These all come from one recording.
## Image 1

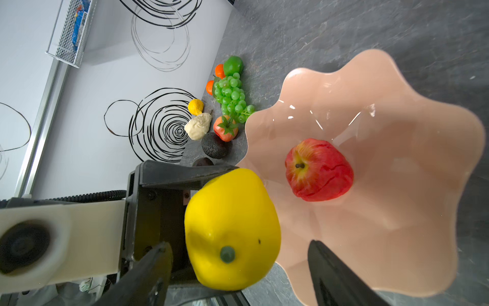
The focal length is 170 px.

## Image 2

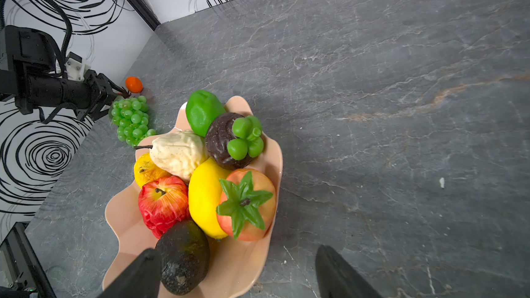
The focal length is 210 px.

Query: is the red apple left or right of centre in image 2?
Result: left
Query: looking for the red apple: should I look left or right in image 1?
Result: right
